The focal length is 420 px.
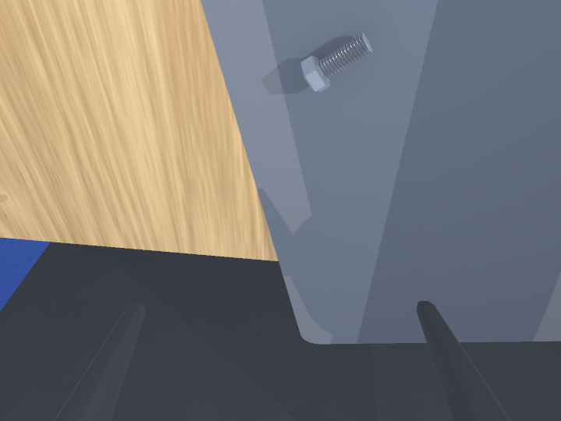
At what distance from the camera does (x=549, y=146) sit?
0.225 meters

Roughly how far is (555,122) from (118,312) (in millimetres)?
666

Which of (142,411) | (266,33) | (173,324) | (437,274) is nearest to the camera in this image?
(266,33)

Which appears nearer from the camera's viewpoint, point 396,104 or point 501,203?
point 396,104

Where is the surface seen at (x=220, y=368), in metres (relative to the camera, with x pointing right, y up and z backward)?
(-0.090, -0.235, -0.622)

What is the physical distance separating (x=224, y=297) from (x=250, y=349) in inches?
4.35

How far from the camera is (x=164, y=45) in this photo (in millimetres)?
212

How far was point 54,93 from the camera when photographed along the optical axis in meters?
0.237

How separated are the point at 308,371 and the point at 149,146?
474 millimetres

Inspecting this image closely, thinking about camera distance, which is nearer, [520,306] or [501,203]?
[501,203]

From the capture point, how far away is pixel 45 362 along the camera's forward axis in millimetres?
628

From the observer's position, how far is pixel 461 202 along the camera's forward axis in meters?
0.256

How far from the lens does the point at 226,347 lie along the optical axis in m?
0.648

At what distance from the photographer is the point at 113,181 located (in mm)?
276

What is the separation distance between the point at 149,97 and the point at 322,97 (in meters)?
0.096

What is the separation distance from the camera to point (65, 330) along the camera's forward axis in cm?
66.9

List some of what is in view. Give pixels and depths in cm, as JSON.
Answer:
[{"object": "bolt", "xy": [333, 62], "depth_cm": 19.7}]

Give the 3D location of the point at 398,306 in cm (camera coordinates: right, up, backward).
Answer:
(9.3, -7.6, -33.0)
